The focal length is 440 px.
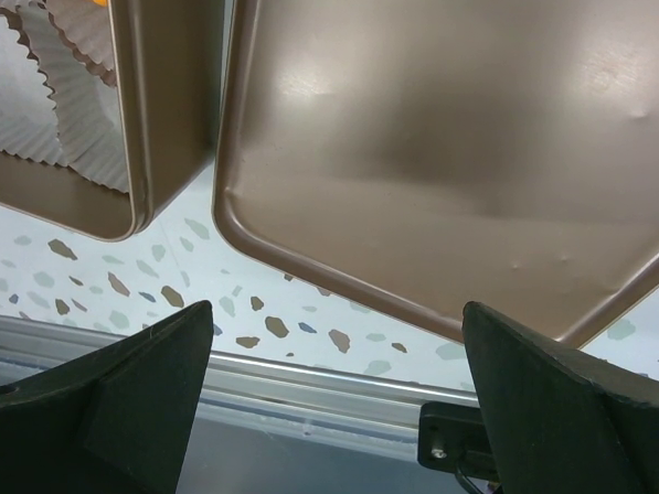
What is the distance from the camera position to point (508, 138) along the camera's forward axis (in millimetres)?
161

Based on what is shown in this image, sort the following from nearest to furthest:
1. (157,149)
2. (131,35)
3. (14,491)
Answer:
(14,491), (131,35), (157,149)

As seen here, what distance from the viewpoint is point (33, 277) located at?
31.1 centimetres

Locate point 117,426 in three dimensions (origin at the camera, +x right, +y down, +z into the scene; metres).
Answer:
(-0.042, 0.036, 0.086)

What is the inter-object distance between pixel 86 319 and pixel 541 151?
0.324 meters

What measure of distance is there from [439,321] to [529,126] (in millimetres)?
108

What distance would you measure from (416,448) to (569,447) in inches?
9.42

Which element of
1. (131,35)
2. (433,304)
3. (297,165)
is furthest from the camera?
(433,304)

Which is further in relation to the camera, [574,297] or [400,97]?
[574,297]

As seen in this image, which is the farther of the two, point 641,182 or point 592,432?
point 641,182

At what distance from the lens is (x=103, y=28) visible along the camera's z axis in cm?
16.0

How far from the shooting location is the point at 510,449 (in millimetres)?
106

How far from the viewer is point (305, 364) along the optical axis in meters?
0.286

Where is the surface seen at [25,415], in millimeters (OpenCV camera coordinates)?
(-43, 24, 61)

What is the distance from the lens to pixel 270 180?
202mm

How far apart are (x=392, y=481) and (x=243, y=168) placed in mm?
283

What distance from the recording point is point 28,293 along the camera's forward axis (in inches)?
12.92

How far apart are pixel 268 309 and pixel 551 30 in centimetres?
19.6

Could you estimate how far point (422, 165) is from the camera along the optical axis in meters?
0.177

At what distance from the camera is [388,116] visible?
0.169 metres

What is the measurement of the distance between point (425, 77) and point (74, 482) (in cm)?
15.2

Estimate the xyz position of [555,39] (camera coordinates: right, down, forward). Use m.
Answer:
(0.072, -0.067, 0.138)

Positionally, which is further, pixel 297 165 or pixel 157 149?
pixel 297 165
